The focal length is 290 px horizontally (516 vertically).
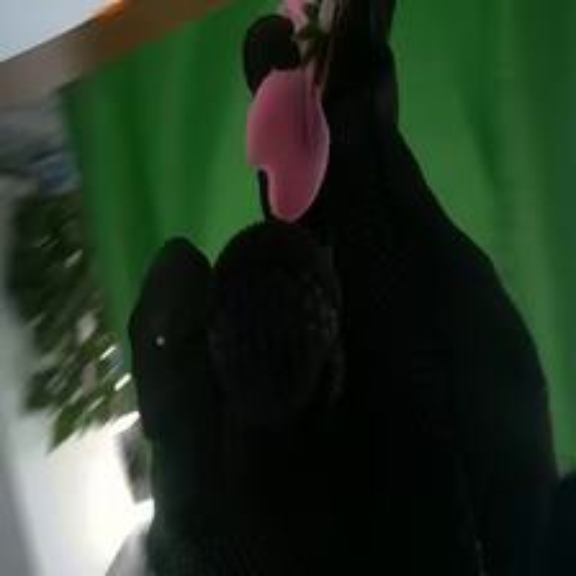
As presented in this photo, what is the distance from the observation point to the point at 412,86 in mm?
1109

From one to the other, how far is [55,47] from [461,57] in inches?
48.02

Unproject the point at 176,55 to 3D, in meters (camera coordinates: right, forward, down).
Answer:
(-0.452, 1.139, -0.512)

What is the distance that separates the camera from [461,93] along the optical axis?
109.5 centimetres

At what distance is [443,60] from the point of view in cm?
108.3

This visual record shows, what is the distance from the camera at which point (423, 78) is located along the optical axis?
43.37 inches

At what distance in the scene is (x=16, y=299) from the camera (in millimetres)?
2416

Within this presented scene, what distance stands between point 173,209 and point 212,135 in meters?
0.255

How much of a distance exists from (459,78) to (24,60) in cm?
124.3

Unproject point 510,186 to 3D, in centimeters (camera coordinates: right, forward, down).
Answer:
(85.5, 112.1, -21.8)

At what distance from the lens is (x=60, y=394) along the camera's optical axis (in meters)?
2.538

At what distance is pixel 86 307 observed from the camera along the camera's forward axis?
2638 millimetres

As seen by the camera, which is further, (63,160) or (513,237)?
(63,160)

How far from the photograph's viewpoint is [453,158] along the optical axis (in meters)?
1.140

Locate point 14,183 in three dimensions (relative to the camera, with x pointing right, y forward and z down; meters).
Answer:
(-2.318, 2.417, -0.482)

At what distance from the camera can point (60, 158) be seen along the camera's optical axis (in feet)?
8.251

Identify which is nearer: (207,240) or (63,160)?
(207,240)

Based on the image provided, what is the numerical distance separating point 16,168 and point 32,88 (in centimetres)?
291.8

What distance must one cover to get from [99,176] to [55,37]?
3.419ft

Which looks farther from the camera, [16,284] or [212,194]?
[16,284]

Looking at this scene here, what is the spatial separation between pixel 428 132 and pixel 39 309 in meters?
3.063
